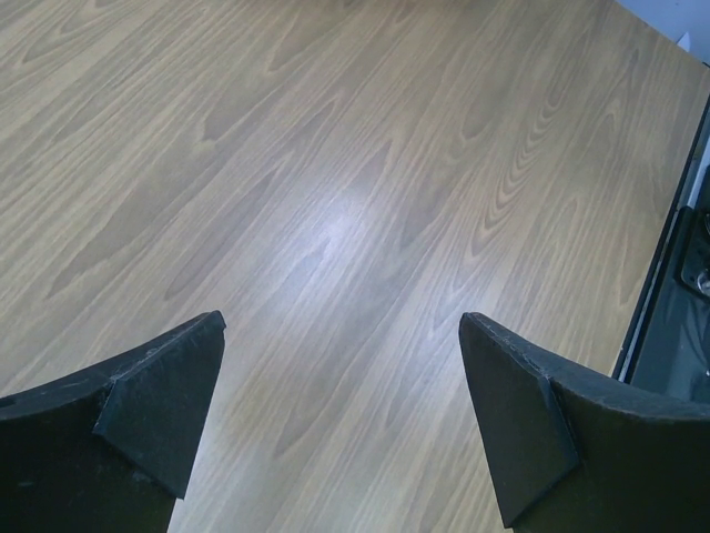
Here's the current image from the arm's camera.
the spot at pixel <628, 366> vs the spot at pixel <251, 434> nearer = the spot at pixel <251, 434>
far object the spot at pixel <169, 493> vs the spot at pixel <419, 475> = the spot at pixel <419, 475>
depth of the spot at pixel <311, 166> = 0.43 metres
